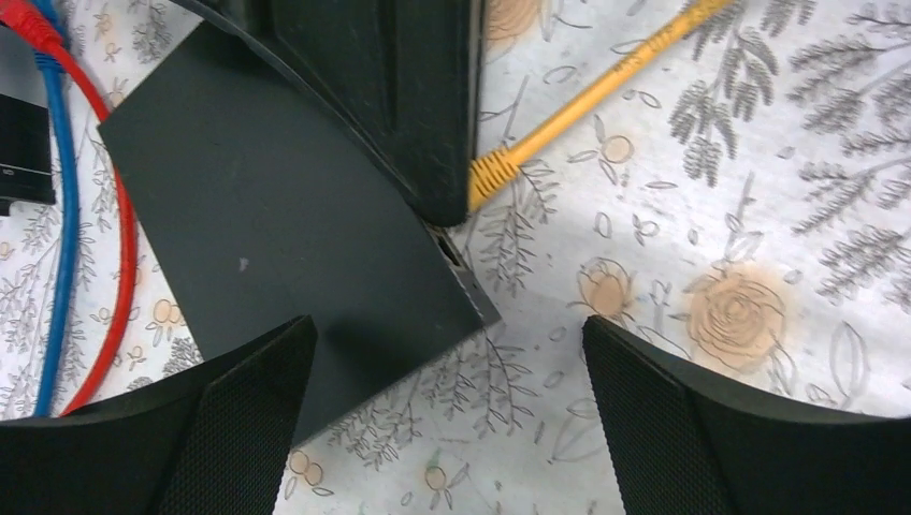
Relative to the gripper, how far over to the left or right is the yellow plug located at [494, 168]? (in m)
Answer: 0.015 metres to the right
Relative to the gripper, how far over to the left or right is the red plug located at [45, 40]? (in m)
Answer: 0.195 metres to the left
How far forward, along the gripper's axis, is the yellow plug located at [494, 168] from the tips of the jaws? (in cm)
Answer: 4.5 centimetres
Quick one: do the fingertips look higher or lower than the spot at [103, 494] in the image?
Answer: higher
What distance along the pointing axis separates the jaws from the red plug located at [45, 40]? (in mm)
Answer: 140 millimetres
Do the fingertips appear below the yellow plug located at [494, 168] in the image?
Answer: yes
